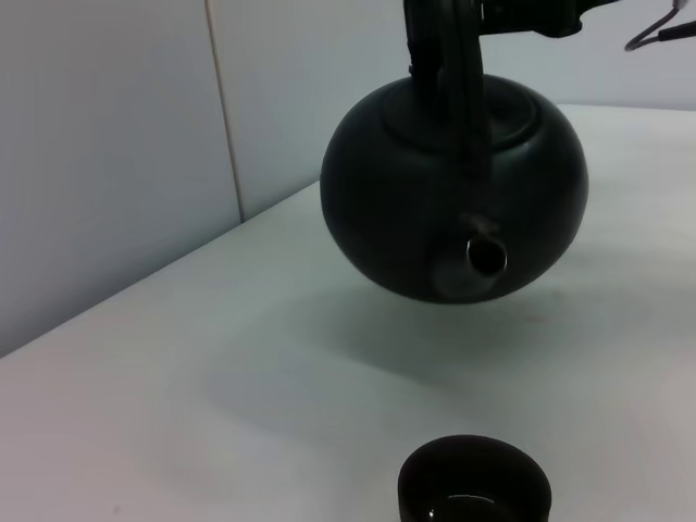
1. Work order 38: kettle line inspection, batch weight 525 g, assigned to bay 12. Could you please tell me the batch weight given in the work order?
525 g
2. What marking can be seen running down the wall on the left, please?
A thin brownish seam line
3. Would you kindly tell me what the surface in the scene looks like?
It is a plain, smooth white surface beside a pale wall.
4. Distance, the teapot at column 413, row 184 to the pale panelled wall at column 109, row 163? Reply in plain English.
My estimate is 0.251 m.
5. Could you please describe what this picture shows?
A dark, rounded teapot is held in the air with its spout facing the camera, above a white surface with a small black cup at the bottom of the view.
